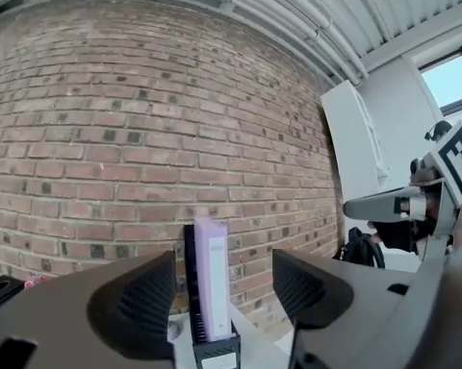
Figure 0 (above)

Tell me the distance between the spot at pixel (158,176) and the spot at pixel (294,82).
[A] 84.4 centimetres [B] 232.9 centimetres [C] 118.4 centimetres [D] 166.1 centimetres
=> [C]
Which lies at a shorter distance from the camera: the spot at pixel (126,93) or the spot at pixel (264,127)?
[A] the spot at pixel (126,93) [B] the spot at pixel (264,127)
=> [A]
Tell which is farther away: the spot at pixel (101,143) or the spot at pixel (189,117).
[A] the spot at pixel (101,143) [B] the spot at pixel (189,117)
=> [B]
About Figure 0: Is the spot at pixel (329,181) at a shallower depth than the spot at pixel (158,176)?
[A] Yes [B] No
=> [B]
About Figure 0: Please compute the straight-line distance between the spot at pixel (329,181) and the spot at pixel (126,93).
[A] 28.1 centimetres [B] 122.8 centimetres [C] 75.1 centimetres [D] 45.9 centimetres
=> [B]
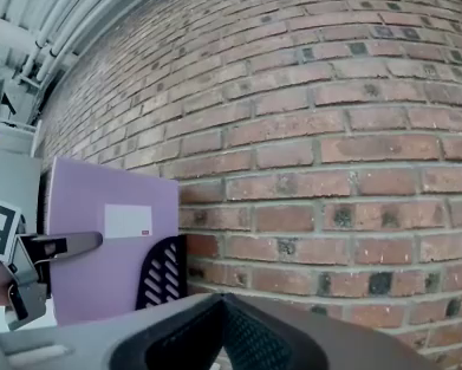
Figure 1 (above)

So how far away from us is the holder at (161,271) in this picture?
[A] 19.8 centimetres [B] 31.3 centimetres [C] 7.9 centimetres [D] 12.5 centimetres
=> [B]
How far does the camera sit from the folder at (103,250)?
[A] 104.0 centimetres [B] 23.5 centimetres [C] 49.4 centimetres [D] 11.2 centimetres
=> [B]
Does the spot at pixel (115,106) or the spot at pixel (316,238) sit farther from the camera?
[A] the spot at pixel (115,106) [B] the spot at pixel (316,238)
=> [A]
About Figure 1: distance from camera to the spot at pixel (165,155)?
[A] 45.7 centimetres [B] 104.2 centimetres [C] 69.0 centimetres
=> [A]
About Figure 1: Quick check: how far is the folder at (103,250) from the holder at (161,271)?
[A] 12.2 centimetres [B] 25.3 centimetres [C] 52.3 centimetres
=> [A]
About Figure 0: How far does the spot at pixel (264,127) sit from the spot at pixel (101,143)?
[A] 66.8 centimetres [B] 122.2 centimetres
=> [A]
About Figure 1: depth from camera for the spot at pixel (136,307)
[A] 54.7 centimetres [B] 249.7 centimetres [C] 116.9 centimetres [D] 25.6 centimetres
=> [D]
